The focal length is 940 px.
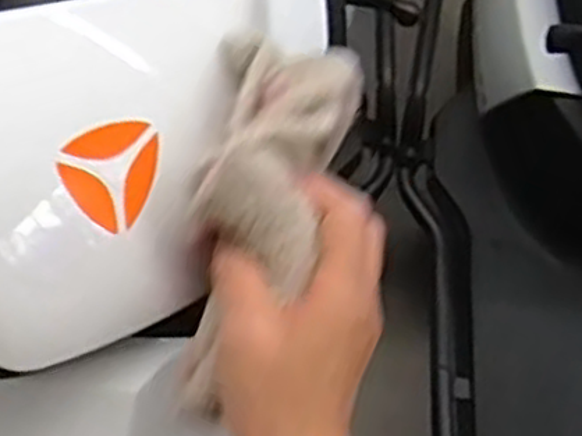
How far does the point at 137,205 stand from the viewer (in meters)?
0.406

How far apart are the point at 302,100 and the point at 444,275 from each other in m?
0.772

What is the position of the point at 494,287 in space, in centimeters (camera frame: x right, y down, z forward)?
(25.4, 8.6, 118.2)

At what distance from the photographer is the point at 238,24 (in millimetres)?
442

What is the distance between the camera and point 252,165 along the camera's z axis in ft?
1.274

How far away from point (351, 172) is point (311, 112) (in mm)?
817

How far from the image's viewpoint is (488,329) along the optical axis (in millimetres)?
1178

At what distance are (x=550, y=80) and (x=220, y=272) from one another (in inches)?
26.51

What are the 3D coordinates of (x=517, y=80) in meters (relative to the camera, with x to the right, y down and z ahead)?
(0.255, -0.156, 1.055)

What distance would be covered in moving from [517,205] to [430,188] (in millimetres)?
109

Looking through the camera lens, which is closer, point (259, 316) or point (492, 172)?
point (259, 316)

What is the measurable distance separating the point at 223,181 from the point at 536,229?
2.803 feet

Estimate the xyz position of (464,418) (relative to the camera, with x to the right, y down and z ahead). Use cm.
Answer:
(19.9, 22.9, 109.7)

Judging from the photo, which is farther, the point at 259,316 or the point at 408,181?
the point at 408,181

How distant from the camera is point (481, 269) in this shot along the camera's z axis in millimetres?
1189

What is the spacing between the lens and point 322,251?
16.00 inches

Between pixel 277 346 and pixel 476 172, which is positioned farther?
pixel 476 172

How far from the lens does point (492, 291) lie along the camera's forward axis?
1.183m

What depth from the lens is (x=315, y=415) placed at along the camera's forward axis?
1.274 ft

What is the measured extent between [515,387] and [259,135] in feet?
2.763

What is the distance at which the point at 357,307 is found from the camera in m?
0.402
